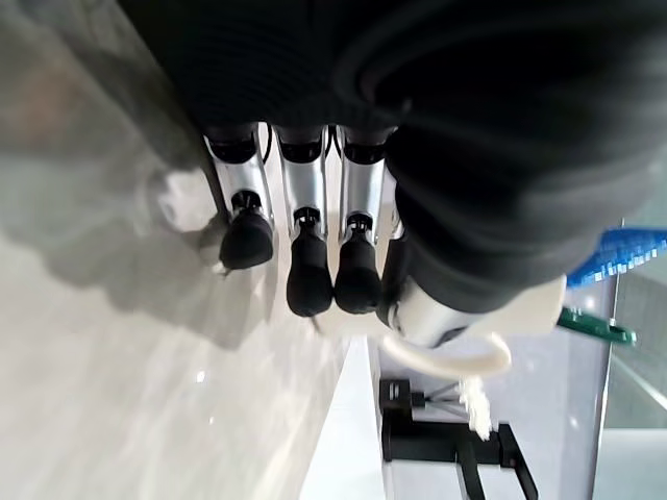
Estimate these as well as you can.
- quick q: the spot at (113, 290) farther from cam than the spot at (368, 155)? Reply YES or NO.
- NO
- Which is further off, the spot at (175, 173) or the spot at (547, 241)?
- The spot at (175, 173)
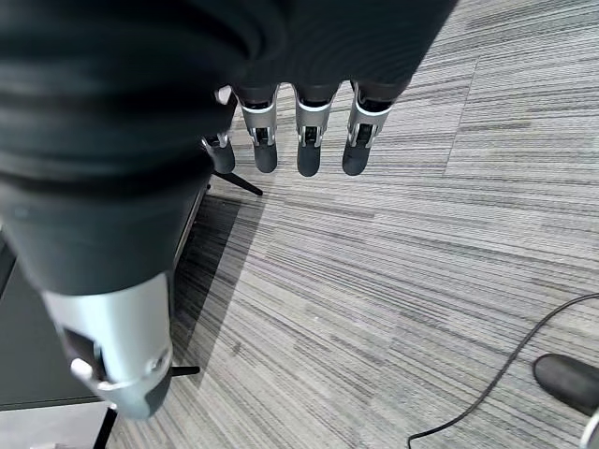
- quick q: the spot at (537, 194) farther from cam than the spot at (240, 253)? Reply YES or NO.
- NO
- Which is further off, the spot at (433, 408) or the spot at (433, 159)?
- The spot at (433, 159)
